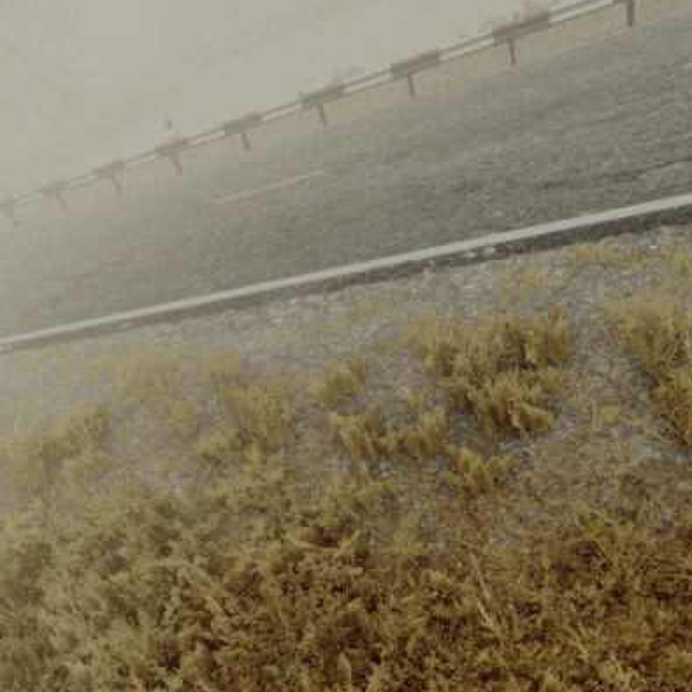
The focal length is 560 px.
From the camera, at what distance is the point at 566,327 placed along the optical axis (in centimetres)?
475

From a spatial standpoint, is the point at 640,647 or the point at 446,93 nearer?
the point at 640,647

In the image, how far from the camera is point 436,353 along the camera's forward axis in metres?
5.05

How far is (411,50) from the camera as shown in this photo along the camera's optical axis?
2166cm

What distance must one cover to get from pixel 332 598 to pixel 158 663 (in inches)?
51.5

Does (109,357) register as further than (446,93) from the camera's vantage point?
No

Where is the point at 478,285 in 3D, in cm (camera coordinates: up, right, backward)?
(61, 132, -614)

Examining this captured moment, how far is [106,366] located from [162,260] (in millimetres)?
2714

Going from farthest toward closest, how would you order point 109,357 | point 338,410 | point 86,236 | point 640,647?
point 86,236 > point 109,357 > point 338,410 > point 640,647

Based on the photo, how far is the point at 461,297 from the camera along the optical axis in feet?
20.0

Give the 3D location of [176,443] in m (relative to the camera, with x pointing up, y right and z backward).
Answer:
(-0.98, -1.71, -5.38)

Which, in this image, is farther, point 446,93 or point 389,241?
point 446,93

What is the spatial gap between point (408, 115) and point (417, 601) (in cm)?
1017

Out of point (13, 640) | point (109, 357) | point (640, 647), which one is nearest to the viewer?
point (640, 647)

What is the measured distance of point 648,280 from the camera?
5.45m

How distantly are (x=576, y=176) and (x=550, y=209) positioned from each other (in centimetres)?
73

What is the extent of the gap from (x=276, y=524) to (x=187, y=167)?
12786 mm

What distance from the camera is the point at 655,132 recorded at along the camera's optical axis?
7333mm

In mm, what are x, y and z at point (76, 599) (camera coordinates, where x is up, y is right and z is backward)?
(-1997, -2123, -4038)

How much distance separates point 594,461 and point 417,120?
27.7 feet

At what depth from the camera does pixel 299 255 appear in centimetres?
772

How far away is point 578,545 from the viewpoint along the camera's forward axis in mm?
3613

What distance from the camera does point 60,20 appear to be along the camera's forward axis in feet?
105
